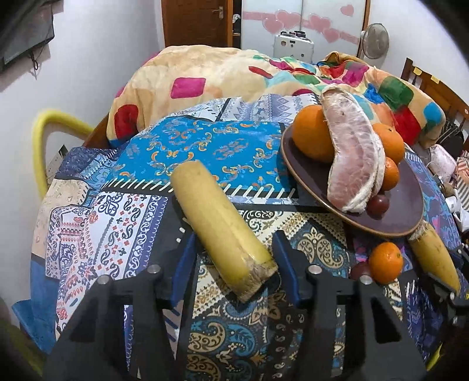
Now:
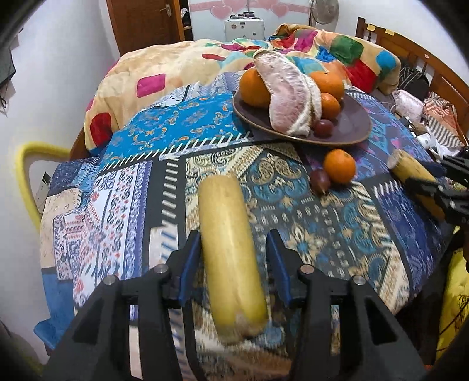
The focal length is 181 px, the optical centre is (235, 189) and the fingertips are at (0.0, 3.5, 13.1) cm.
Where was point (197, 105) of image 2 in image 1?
[236, 132]
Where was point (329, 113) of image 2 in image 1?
[387, 186]
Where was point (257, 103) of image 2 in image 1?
[311, 154]
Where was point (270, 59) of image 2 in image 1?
[342, 103]
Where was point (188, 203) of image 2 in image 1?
[201, 276]
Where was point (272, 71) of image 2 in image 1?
[342, 121]
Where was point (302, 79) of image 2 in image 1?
[373, 139]
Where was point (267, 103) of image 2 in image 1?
[323, 159]
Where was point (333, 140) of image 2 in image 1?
[386, 224]
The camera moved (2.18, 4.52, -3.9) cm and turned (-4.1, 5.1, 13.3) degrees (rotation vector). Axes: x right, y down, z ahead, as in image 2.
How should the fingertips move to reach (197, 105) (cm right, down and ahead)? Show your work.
In image 1: (236, 132)
Lens distortion: too large to triangulate
Depth ≈ 24.9 cm
Right of the camera ≈ -5.7 cm
Down from the camera ≈ -12.7 cm
Offset = (right, down, depth) − fingertips = (-5.7, -12.7, 24.9) − (0.0, 3.5, 13.1) = (-5.7, -16.2, 11.8) cm
Between the fingers? no
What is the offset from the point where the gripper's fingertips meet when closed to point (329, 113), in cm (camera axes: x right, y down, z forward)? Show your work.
In image 1: (387, 186)
Lens distortion: too large to triangulate
Depth ≈ 19.0 cm
Right of the camera ≈ 11.8 cm
Down from the camera ≈ -9.5 cm
Offset = (right, down, depth) − fingertips = (11.8, -9.5, 19.0) − (0.0, 3.5, 13.1) = (11.8, -13.0, 5.9) cm
Between the fingers? no
